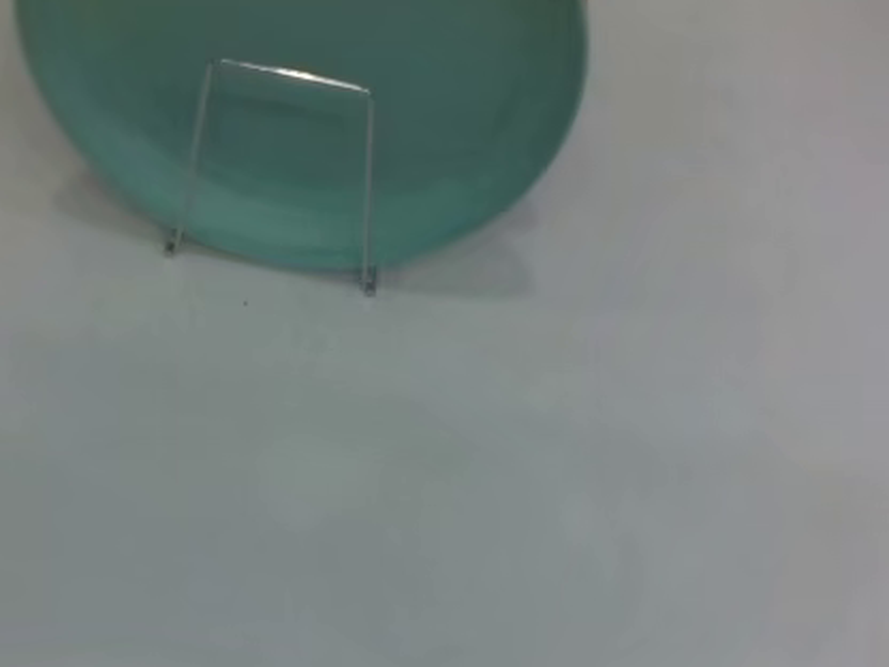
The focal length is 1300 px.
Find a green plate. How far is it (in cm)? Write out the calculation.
Location: (298, 5)
Opposite edges: (54, 115), (575, 115)
Span in the image = 575 - 54 = 521 px
Real span ≈ 20.3 cm
Distance from the camera = focal length * real span / span in the image = 1300 * 20.3 / 521 = 50.7 cm
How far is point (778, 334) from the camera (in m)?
0.54
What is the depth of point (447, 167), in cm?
52.6
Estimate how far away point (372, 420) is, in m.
0.51
